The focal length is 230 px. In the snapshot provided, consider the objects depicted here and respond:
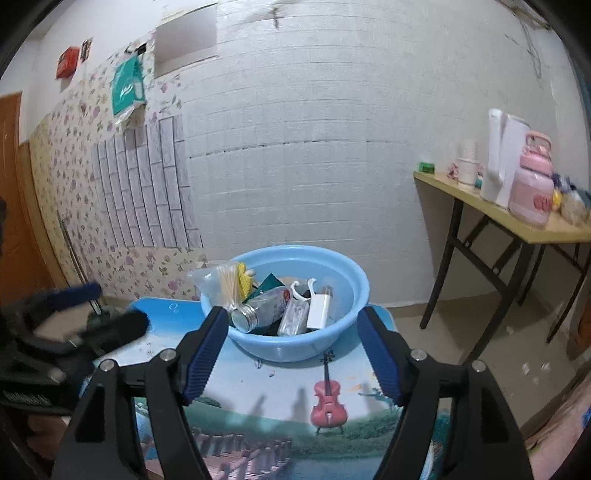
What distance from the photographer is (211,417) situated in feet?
0.710

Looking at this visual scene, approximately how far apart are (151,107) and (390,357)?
107.4 centimetres

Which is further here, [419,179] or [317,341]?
[419,179]

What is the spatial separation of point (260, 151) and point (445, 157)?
72.2cm

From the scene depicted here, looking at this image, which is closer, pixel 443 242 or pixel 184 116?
pixel 184 116

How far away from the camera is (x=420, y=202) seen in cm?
79.6

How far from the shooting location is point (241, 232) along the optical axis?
2.984 ft

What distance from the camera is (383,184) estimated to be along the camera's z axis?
78.2 centimetres

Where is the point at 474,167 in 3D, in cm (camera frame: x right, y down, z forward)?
(49.4, -22.1, 44.2)

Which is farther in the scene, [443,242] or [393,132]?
[443,242]

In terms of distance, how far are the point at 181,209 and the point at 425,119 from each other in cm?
105.8

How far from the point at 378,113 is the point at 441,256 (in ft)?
2.248

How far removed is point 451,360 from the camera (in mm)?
746

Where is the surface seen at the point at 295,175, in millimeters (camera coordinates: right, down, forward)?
(7, -266, 795)

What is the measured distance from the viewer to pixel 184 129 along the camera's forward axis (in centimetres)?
72.3

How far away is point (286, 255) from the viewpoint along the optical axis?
0.445m

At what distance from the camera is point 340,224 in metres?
0.868
